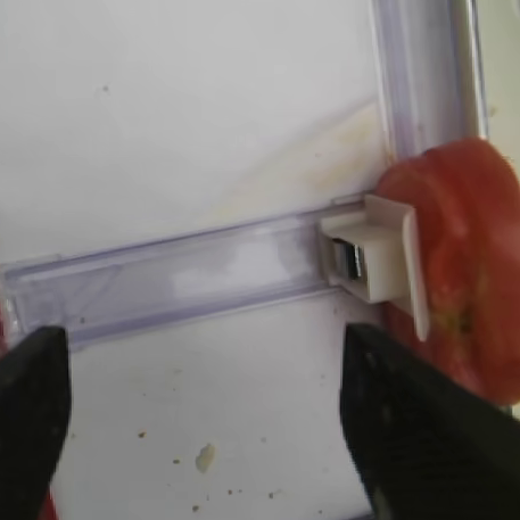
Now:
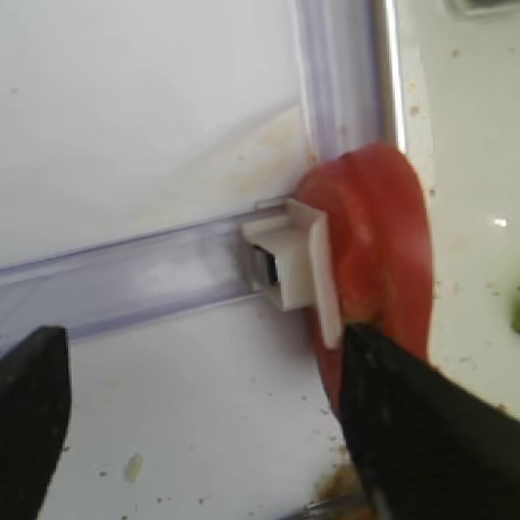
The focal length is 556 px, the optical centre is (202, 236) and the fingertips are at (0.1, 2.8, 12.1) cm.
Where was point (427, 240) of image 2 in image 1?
out of view
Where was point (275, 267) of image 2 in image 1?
[357, 261]
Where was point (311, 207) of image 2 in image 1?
[394, 202]
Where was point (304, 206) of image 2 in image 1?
[386, 201]
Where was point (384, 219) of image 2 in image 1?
[478, 211]
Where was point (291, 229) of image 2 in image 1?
[369, 224]
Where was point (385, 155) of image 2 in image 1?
[475, 148]
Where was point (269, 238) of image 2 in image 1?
[349, 232]
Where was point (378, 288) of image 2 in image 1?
[469, 282]
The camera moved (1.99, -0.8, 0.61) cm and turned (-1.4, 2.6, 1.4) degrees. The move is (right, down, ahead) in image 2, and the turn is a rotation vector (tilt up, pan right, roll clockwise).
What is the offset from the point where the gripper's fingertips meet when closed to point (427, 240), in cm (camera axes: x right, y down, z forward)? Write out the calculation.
Match in image 1: out of view, so can't triangulate
Depth by eye: about 15.3 cm
Right of the camera = (x - centre x) * depth / focal length = (427 - 202) * 15.3 / 556 = 6.2 cm
Down from the camera = (y - centre y) * depth / focal length = (240 - 236) * 15.3 / 556 = 0.1 cm
Offset = (right, down, depth) - fingertips = (6.2, 0.1, 15.3) - (0.1, 2.8, 12.1) = (6.1, -2.7, 3.2) cm
Between the fingers? no
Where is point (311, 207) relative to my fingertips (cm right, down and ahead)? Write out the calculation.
Match in image 1: (394, 202)
Lens distortion: small
Without the rotation = (394, 202) rotated by (1.4, -2.6, -1.4) degrees = (365, 185)
Disparity in x = 365 - 311 = 54 px
Pixels from centre = 365 - 202 = 163 px
Depth = (focal length * move right - pixels from centre * move ahead) / disparity = (556 * 1.99 - 163 * 0.61) / 54 = (1106.44 - 99.43) / 54 = 1007.01 / 54 = 18.6 cm
Right of the camera = (x - centre x) * depth / focal length = (311 - 202) * 18.6 / 556 = 3.6 cm
Down from the camera = (y - centre y) * depth / focal length = (207 - 236) * 18.6 / 556 = -1.0 cm
Offset = (right, down, depth) - fingertips = (3.6, -1.0, 18.6) - (0.1, 2.8, 12.1) = (3.5, -3.8, 6.5) cm
Between the fingers? no
